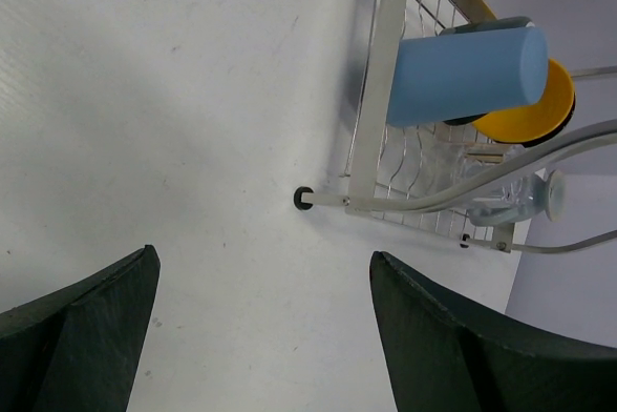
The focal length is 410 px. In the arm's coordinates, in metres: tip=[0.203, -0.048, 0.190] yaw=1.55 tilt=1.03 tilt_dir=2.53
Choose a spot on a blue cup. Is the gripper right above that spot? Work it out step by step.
Blue cup: pixel (456, 75)
Going straight down, the gripper lands at: (93, 214)
Gap right in the image ≈ 0.250 m
Gap up in the image ≈ 0.114 m
Image right, in the arm's axes = (cos(yaw), sin(yaw)) = (cos(1.55), sin(1.55)) = (0.021, 1.000)
Image up, in the arm's axes = (-sin(yaw), cos(yaw)) = (-1.000, 0.021)
Move = gap right * image right + gap up * image up = 0.250 * (0.021, 1.000) + 0.114 * (-1.000, 0.021) = (-0.109, 0.252) m
Target = tip + move = (0.203, -0.048) + (-0.109, 0.252) = (0.094, 0.204) m
Distance to move = sqrt((-0.109)^2 + 0.252^2) = 0.275 m
Lined up (within 0.02 m)? 0.275 >= 0.02, so no
